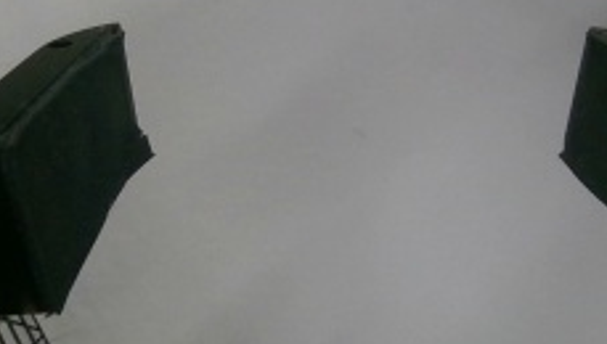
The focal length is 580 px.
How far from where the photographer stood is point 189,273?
0.603 ft

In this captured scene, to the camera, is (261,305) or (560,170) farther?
(560,170)

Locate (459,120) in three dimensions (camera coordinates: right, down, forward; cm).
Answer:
(6.0, -2.0, 21.8)

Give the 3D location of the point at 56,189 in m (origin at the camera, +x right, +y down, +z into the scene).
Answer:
(-0.034, 0.002, 0.082)

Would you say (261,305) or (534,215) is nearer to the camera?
(261,305)

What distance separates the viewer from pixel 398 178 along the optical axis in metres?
0.206

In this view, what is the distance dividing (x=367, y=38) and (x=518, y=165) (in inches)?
3.01

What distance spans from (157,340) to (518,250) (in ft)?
0.402

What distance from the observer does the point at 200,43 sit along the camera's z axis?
0.216 metres

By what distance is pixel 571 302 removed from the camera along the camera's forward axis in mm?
197

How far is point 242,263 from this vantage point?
0.614 ft

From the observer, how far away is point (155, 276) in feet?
0.598

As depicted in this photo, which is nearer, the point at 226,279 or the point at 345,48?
the point at 226,279

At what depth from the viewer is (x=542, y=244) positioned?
8.03 inches

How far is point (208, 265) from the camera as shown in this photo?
185 mm

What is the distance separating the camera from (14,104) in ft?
0.249

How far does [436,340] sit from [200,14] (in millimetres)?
145

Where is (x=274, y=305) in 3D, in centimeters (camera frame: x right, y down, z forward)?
(-0.9, 4.1, 18.4)

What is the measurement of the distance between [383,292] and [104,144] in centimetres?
11.9

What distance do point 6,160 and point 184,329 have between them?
4.63 inches

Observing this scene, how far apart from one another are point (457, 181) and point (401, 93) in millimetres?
40
